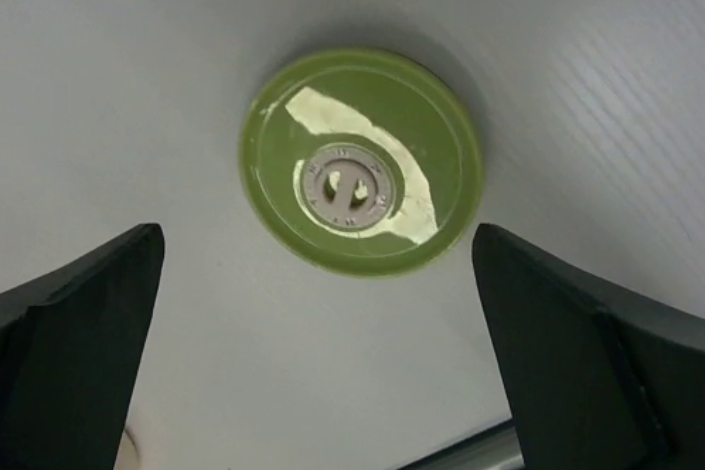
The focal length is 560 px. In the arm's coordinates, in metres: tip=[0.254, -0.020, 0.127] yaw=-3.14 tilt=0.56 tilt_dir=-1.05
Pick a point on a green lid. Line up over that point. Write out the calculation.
Green lid: at (360, 153)
Going straight down, the gripper lands at: (392, 117)
Gap right in the image ≈ -0.015 m
Gap up in the image ≈ -0.019 m
Image right, in the arm's axes = (cos(yaw), sin(yaw)) = (cos(-3.14), sin(-3.14)) = (-1.000, -0.002)
Image up, in the arm's axes = (-sin(yaw), cos(yaw)) = (0.002, -1.000)
Move = gap right * image right + gap up * image up = -0.015 * (-1.000, -0.002) + (-0.019) * (0.002, -1.000) = (0.015, 0.019) m
New position = tip + move = (0.254, -0.020) + (0.015, 0.019) = (0.269, -0.001) m
Distance to move = sqrt(0.015^2 + 0.019^2) = 0.024 m
Lined up already (within 0.02 m)? 0.024 >= 0.02, so no
